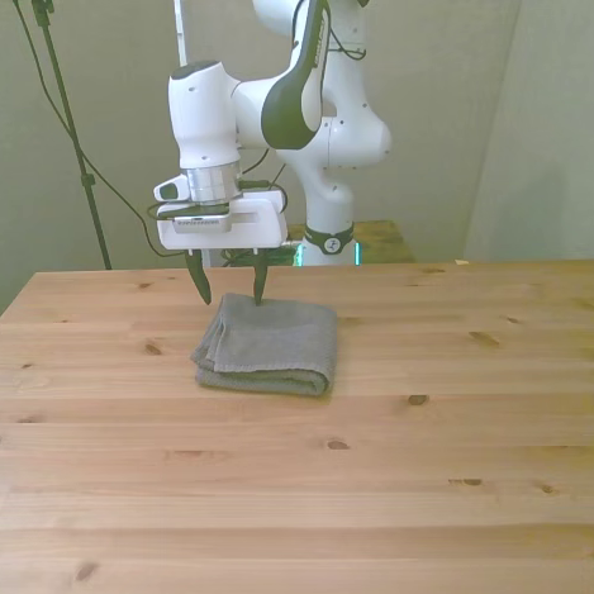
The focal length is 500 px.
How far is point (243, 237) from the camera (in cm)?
73.3
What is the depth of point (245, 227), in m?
0.726
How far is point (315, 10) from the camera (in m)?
0.715
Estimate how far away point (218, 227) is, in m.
0.740
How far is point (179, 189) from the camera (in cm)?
71.3
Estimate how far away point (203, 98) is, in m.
0.644
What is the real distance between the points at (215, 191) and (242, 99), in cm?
13.6
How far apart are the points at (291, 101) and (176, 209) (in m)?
0.224
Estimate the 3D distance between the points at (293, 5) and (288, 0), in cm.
1.4
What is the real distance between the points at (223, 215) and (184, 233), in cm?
7.3
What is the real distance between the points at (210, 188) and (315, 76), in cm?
21.7
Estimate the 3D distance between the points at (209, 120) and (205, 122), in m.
0.005
